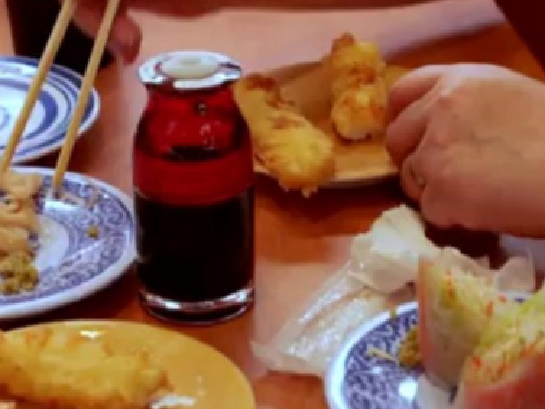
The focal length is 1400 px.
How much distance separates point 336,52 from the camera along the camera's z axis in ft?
3.85

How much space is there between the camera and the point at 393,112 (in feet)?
3.52

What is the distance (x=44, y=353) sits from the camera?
79 centimetres

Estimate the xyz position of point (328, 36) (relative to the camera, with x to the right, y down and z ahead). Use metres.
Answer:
(0.05, -0.16, 1.36)

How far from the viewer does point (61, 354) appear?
789mm

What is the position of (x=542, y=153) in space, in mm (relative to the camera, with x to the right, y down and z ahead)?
(182, -34, 942)

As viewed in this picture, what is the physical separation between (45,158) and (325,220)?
0.24 m

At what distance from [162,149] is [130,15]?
0.41m

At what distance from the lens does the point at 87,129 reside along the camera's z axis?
1137 millimetres

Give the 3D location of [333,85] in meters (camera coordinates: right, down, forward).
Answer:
(0.05, -0.10, 1.17)

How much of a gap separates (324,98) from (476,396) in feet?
1.53

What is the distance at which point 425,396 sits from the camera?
0.79 metres

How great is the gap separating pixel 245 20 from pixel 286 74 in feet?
0.72

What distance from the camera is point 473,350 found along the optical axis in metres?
0.79

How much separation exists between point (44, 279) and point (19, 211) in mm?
84

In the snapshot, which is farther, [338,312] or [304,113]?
[304,113]

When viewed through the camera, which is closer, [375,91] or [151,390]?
[151,390]

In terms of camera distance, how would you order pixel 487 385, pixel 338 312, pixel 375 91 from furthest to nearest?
pixel 375 91, pixel 338 312, pixel 487 385

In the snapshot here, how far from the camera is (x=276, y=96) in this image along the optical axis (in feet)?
3.76

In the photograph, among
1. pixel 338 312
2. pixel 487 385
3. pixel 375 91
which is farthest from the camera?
pixel 375 91

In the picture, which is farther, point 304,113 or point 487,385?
point 304,113

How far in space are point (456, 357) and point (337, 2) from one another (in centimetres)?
61

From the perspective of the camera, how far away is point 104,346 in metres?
0.80
